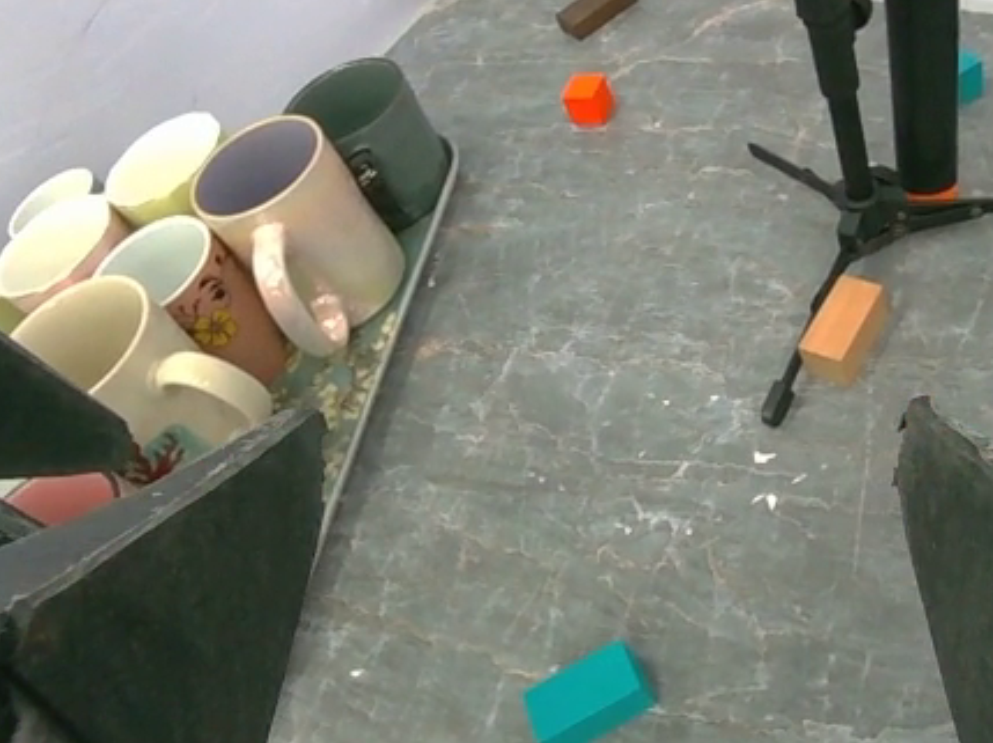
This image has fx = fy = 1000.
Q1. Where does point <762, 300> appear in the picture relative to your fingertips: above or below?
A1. In the picture, point <762, 300> is above the fingertips.

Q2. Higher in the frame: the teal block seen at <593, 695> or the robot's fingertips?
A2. In the frame, the robot's fingertips appear higher than the teal block seen at <593, 695>.

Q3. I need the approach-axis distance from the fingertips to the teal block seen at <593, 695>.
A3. The forward offset of the teal block seen at <593, 695> from the gripper's fingertips along the approach axis is 2.4 in.

